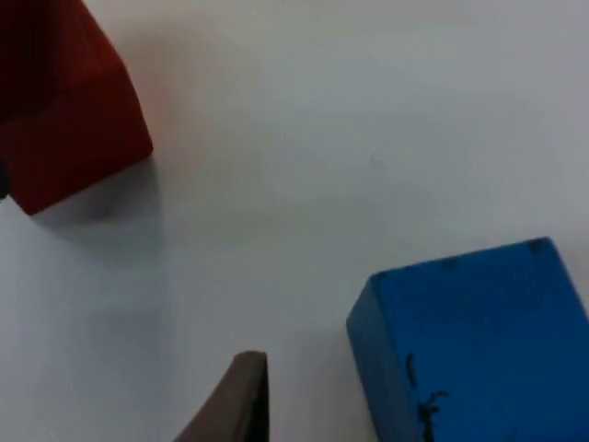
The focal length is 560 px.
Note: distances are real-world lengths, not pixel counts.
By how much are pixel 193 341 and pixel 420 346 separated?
7.6 centimetres

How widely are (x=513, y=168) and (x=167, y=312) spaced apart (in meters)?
0.13

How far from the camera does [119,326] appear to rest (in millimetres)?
173

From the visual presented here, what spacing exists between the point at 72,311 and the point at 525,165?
0.535 ft

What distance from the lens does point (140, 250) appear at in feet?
0.60

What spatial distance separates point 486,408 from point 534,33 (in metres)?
0.17

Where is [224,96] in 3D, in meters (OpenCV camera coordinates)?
(-0.026, -0.052, 0.208)

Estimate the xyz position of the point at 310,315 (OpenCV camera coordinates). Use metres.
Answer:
(0.005, 0.025, 0.178)

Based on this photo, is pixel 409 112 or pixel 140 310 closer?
pixel 140 310

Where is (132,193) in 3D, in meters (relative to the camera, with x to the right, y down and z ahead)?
(-0.055, -0.015, 0.191)

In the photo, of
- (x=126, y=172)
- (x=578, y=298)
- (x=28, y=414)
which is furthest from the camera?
(x=126, y=172)

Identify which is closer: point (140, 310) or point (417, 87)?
point (140, 310)

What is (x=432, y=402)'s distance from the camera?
4.79 inches

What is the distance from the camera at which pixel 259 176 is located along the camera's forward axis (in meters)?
0.20

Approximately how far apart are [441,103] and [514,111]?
0.03m

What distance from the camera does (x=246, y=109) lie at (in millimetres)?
206

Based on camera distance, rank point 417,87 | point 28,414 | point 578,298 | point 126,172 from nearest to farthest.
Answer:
point 578,298, point 28,414, point 126,172, point 417,87

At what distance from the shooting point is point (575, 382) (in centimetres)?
12.5

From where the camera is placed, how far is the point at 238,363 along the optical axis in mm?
108

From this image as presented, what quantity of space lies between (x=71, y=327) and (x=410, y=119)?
13.7cm

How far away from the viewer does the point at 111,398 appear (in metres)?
0.17

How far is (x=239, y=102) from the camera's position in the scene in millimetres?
207

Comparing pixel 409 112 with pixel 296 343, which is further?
pixel 409 112
